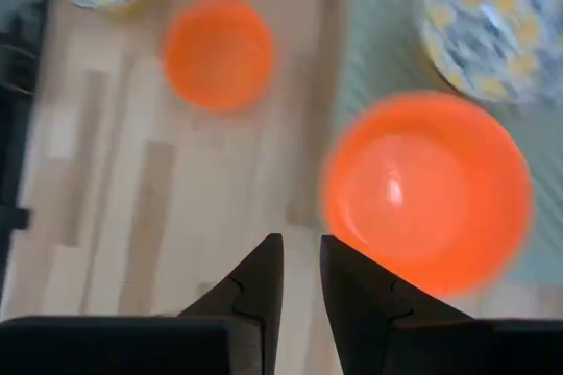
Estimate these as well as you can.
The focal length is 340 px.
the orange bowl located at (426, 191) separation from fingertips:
14.8 cm
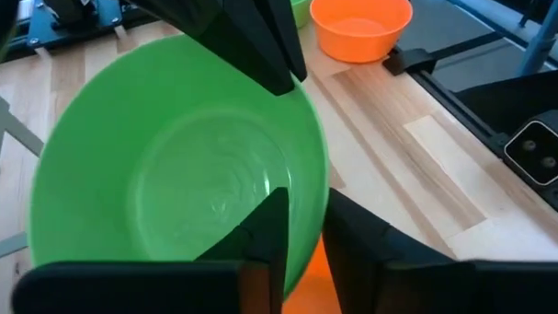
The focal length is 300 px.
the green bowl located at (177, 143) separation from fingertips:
8.2 cm
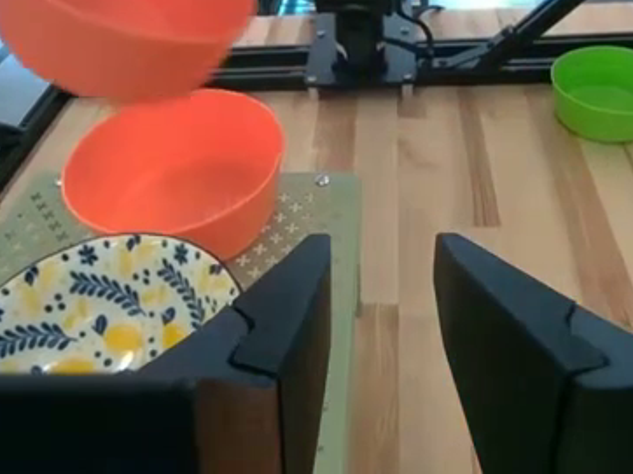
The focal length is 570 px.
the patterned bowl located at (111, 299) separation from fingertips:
18.6 cm
